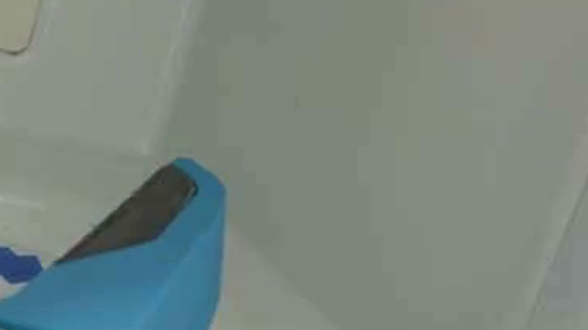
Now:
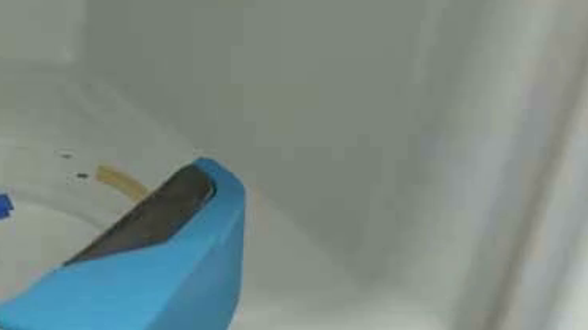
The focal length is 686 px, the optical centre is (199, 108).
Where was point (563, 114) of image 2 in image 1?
out of view
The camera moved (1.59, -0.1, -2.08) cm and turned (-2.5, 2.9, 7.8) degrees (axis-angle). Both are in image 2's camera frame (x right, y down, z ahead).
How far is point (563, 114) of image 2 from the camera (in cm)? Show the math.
Match in image 1: out of view, so can't triangulate
Estimated depth ≈ 17.0 cm
